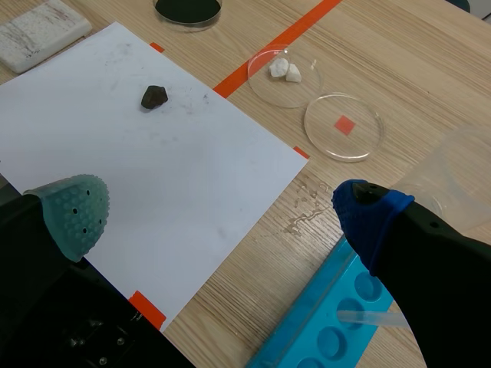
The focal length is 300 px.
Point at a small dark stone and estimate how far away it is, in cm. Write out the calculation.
Pixel: (156, 95)
Opposite edges: (143, 97), (167, 97)
Size in the image = 167 - 143 = 24 px
Physical size: about 2.5 cm
Depth = focal length * physical size / size in the image = 300 * 2.5 / 24 = 31.2 cm
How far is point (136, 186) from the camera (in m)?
0.286
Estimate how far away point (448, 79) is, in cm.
39.4
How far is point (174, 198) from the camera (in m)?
0.285
